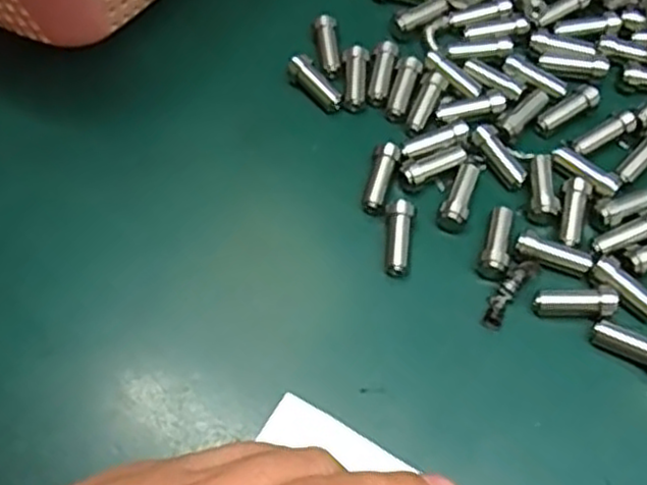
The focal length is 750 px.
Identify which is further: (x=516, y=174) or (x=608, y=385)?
(x=516, y=174)

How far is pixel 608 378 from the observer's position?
0.836 ft

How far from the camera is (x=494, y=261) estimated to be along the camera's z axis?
26.5 centimetres

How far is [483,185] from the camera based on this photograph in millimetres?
289

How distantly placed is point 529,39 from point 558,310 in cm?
12.2

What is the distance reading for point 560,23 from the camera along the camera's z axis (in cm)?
31.9

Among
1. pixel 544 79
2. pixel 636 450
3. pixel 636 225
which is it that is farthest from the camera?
pixel 544 79

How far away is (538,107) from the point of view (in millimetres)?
300

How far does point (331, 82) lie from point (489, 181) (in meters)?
0.078

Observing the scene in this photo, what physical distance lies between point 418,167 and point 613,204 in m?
0.072

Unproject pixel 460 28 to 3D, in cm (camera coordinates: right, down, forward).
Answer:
(5.8, -9.2, 32.2)

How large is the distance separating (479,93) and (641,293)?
10.0cm

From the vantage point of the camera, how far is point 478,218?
28.3 cm

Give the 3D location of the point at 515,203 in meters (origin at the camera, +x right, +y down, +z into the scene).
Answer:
(0.072, -0.015, 0.285)

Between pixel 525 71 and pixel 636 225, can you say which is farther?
pixel 525 71

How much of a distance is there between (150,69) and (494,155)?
0.522 feet

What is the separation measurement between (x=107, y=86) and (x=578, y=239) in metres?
0.211

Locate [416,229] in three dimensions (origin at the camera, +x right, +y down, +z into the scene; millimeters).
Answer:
(35, -5, 282)

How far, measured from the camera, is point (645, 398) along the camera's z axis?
250 mm

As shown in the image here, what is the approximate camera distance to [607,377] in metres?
0.255

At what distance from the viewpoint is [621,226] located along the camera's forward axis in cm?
27.3

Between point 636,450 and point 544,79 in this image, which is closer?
point 636,450

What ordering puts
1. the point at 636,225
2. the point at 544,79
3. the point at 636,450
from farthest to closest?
1. the point at 544,79
2. the point at 636,225
3. the point at 636,450
